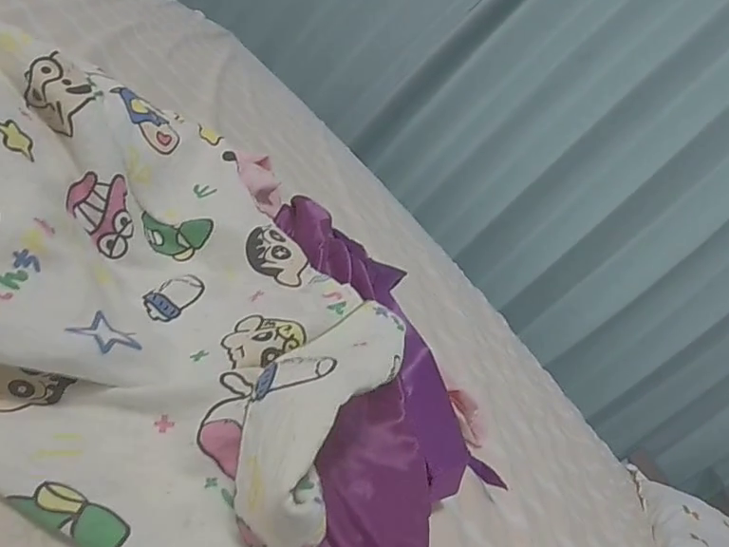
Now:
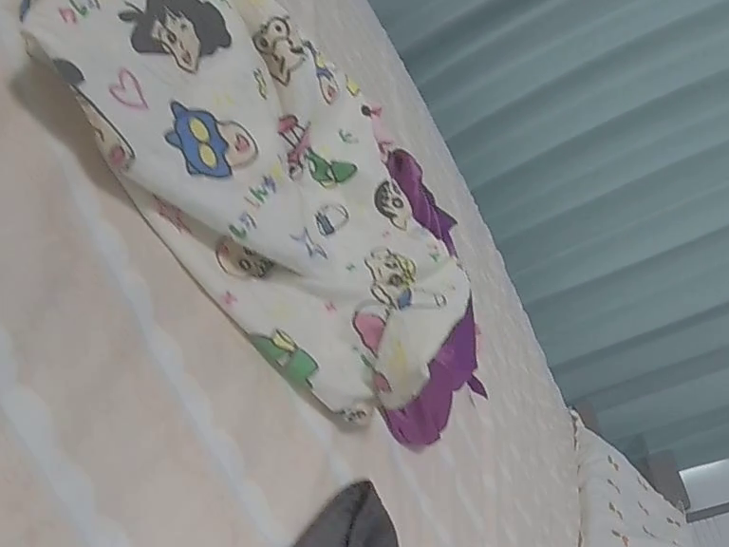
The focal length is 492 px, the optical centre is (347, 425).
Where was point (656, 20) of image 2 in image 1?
[589, 29]
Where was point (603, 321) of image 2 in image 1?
[634, 356]
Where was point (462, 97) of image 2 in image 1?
[429, 162]
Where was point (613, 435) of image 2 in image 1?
[681, 478]
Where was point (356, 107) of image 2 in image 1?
[215, 155]
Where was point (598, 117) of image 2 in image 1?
[563, 145]
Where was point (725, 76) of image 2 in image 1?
[677, 60]
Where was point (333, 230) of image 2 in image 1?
[178, 311]
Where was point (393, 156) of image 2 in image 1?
[288, 205]
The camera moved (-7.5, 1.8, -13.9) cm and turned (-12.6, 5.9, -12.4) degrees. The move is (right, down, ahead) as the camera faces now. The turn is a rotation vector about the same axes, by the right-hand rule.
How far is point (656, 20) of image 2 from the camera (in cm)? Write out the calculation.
Same point in image 1: (589, 29)
Lens distortion: too large to triangulate
Depth by eye ~ 100.5 cm
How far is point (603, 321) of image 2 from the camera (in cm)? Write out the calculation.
Same point in image 1: (634, 356)
Lens distortion: too large to triangulate
Depth by eye ~ 144.0 cm
